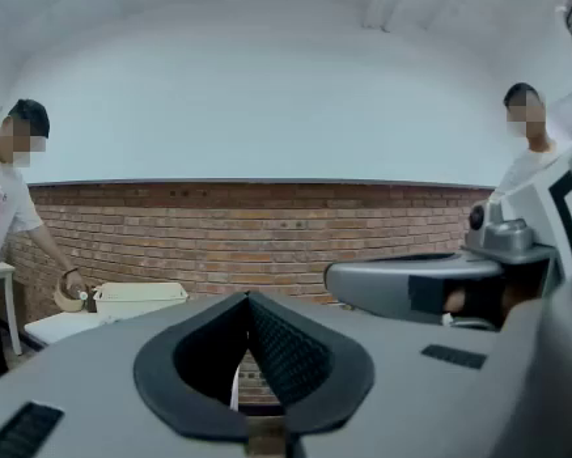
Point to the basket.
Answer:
(138, 296)

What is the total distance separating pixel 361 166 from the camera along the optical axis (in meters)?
1.005

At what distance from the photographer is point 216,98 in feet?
2.885

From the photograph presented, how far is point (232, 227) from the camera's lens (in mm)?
1031

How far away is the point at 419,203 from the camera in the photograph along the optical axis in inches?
48.12

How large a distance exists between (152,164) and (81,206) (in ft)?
2.240

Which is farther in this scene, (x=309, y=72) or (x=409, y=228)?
(x=409, y=228)

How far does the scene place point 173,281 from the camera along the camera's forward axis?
96.8 cm

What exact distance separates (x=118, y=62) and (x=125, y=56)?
0.205ft

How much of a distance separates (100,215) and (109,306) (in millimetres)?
768

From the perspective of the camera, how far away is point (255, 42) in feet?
2.948

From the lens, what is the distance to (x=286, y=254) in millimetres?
1069

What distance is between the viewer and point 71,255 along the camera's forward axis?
85.1cm

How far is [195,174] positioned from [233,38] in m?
0.957

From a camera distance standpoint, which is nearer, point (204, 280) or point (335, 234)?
point (204, 280)

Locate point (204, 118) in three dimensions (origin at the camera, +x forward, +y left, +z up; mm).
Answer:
(873, 413, 582)

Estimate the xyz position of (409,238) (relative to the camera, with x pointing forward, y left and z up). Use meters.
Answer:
(1.196, -0.775, -0.075)
